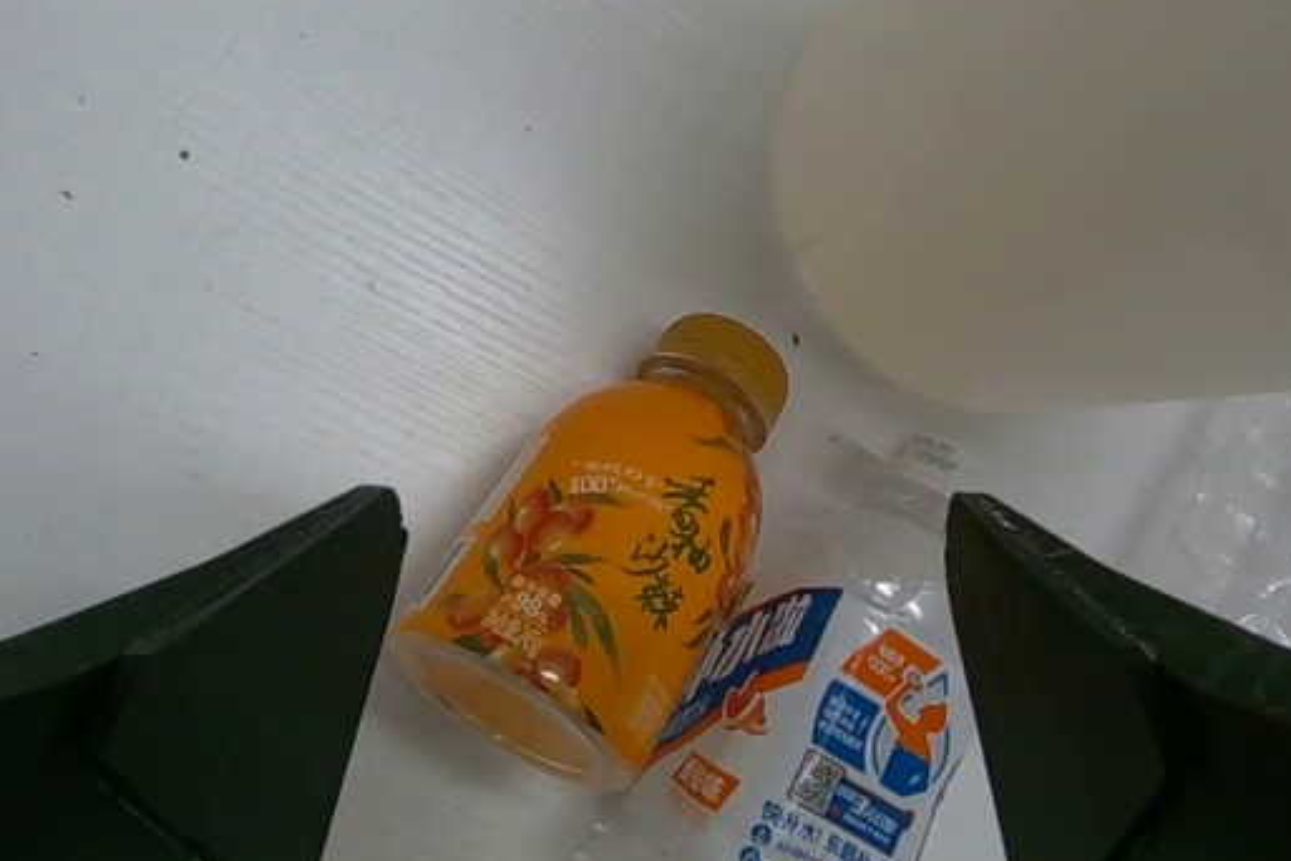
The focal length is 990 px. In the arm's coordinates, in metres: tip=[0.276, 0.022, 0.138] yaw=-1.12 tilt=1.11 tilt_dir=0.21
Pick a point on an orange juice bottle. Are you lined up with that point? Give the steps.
Orange juice bottle: at (567, 620)
Going straight down, the gripper lands at: (544, 530)
Gap right in the image: about 0.003 m
Gap up in the image: about -0.019 m
Image right, in the arm's axes = (cos(yaw), sin(yaw)) = (cos(-1.12), sin(-1.12)) = (0.436, -0.900)
Image up, in the arm's axes = (-sin(yaw), cos(yaw)) = (0.900, 0.436)
Move = gap right * image right + gap up * image up = 0.003 * (0.436, -0.900) + (-0.019) * (0.900, 0.436) = (-0.016, -0.011) m
Target = tip + move = (0.276, 0.022) + (-0.016, -0.011) = (0.260, 0.011) m
Length of the move = sqrt((-0.016)^2 + (-0.011)^2) = 0.019 m
Lined up (within 0.02 m)? 0.019 < 0.02, so yes
